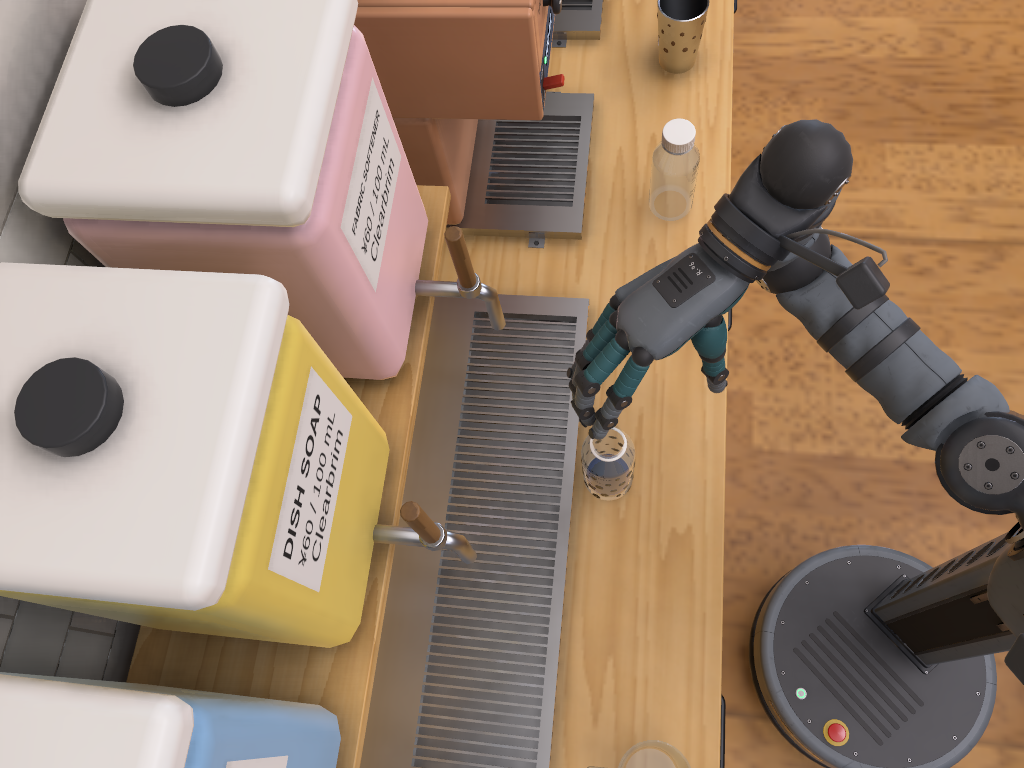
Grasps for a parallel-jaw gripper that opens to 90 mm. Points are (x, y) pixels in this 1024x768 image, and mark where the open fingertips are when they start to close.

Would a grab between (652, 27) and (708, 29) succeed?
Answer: Yes

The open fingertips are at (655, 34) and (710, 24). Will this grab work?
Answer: Yes

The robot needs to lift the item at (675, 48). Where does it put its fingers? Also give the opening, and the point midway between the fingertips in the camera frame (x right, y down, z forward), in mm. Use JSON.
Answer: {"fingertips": [[653, 29], [709, 30]], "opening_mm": 86, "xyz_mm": [260, -544, 1296]}

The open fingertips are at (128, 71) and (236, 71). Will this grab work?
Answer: Yes

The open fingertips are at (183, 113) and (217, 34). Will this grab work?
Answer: Yes

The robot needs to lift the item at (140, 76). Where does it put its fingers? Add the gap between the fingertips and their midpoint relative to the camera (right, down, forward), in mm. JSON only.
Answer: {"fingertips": [[134, 98], [229, 44]], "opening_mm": 81, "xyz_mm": [-245, -233, 627]}

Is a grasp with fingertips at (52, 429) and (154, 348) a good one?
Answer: No

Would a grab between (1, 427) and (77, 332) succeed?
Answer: No

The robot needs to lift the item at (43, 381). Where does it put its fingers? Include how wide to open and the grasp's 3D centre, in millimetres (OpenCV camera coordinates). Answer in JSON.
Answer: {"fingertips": [[34, 464], [115, 357]], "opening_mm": 81, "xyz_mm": [-275, 16, 531]}

